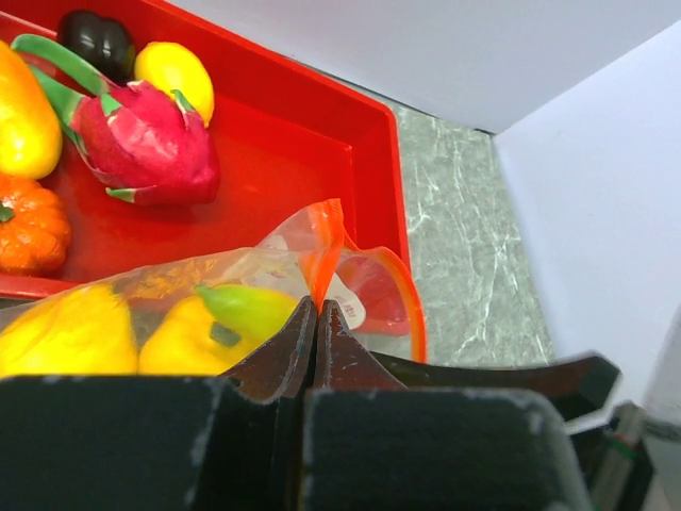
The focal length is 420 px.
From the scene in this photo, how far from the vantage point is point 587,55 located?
0.655 metres

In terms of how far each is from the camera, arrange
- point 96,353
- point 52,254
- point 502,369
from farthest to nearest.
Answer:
point 52,254
point 96,353
point 502,369

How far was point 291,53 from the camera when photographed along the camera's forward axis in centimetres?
57.9

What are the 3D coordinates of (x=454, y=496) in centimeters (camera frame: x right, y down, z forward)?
(0.8, 1.6, 2.8)

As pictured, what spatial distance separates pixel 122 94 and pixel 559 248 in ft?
2.363

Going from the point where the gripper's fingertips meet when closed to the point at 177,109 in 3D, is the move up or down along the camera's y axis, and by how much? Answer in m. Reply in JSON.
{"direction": "up", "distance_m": 0.142}

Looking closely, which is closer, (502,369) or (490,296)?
(502,369)

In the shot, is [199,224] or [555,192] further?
[555,192]

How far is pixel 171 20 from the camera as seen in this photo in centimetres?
39.3

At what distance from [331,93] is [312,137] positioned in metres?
0.071

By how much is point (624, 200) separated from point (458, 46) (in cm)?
36.4

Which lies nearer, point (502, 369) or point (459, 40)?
point (502, 369)

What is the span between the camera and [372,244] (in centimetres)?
50.7

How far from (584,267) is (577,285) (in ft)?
0.113

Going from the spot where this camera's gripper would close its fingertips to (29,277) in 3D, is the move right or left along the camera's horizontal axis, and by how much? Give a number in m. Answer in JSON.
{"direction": "left", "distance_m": 0.192}

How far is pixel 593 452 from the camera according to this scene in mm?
136

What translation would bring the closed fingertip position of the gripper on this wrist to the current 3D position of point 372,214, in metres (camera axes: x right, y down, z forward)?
(0.048, -0.072, 0.370)

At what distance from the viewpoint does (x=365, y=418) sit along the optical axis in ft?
0.104

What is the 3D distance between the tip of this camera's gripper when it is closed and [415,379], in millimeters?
78

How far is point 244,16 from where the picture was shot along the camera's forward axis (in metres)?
0.508

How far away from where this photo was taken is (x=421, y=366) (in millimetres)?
205

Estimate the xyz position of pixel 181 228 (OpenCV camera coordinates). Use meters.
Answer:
(-0.153, -0.029, 0.406)

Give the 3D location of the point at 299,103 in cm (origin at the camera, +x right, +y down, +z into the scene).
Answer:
(-4.7, -18.6, 50.2)

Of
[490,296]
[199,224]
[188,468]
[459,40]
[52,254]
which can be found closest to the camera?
[188,468]

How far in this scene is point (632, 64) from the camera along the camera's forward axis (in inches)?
25.67

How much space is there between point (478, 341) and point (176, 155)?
1.574 ft

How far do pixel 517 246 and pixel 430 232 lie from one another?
229mm
